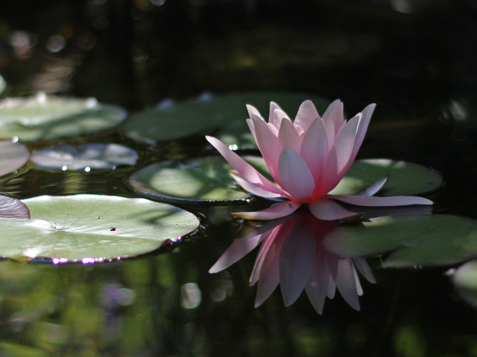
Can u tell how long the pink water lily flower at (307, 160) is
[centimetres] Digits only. 13.1
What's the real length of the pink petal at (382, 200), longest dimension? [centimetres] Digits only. 6.0
